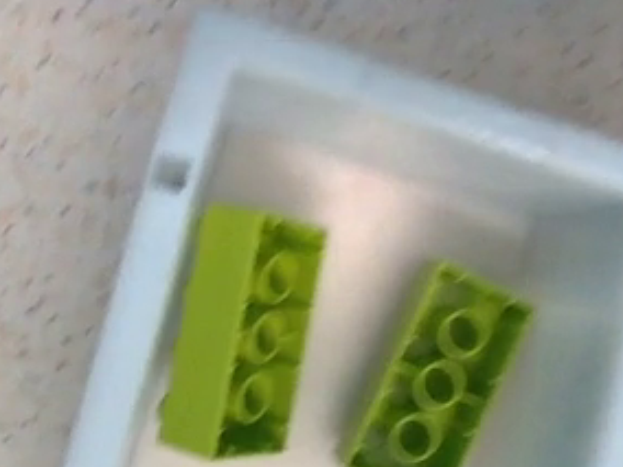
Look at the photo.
* **camera range to the white bin seen at (455, 134):** 185 millimeters.
